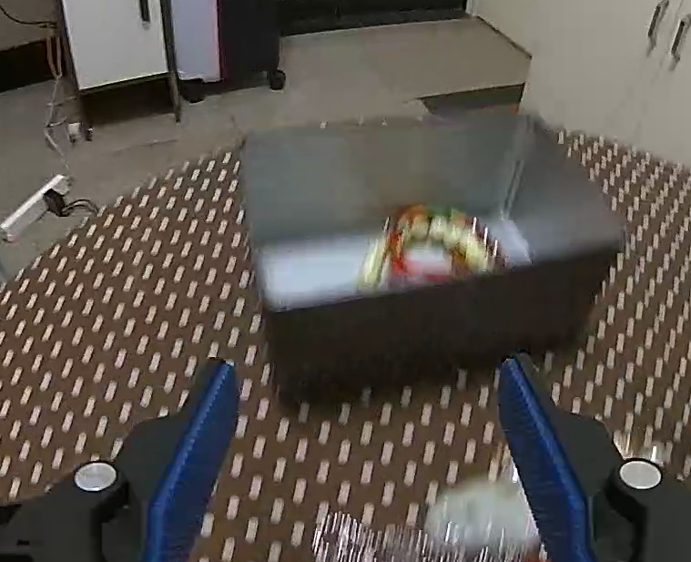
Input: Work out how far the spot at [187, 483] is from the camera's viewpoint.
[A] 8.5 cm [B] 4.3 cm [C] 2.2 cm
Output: A
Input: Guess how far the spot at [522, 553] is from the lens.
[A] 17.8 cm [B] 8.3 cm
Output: A
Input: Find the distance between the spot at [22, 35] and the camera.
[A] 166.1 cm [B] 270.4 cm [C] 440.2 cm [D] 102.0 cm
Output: A
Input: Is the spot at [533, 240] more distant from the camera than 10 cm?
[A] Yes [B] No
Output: A
